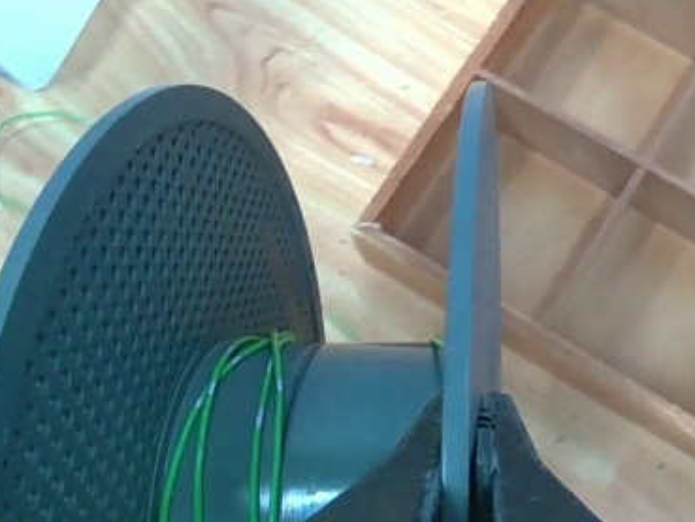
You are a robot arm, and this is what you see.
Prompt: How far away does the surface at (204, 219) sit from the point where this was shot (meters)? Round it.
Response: 0.18

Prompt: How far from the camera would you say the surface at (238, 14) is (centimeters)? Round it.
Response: 43

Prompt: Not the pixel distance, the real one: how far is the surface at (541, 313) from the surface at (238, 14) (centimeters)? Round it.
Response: 21

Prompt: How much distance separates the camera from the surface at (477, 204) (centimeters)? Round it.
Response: 13

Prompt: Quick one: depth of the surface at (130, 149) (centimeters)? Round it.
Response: 15

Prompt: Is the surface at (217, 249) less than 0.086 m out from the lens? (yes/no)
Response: no

